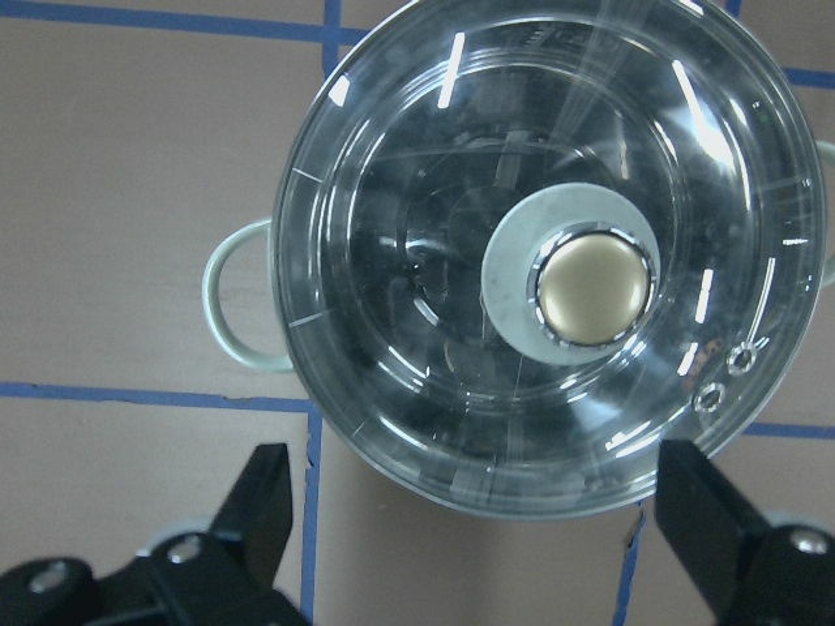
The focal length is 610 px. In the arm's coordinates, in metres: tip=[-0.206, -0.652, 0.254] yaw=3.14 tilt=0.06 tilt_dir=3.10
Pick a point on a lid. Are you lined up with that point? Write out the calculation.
Lid: at (549, 241)
Going straight down, the gripper lands at: (434, 307)
Gap right in the image: about 0.032 m
Gap up in the image: about 0.050 m
Image right, in the arm's axes = (cos(yaw), sin(yaw)) = (cos(3.14), sin(3.14)) = (-1.000, 0.002)
Image up, in the arm's axes = (-sin(yaw), cos(yaw)) = (-0.002, -1.000)
Move = gap right * image right + gap up * image up = 0.032 * (-1.000, 0.002) + 0.050 * (-0.002, -1.000) = (-0.032, -0.050) m
Goal = tip + move = (-0.206, -0.652) + (-0.032, -0.050) = (-0.238, -0.702) m
Length of the move = sqrt((-0.032)^2 + (-0.050)^2) = 0.059 m
Lined up (within 0.02 m)? 0.059 >= 0.02, so no
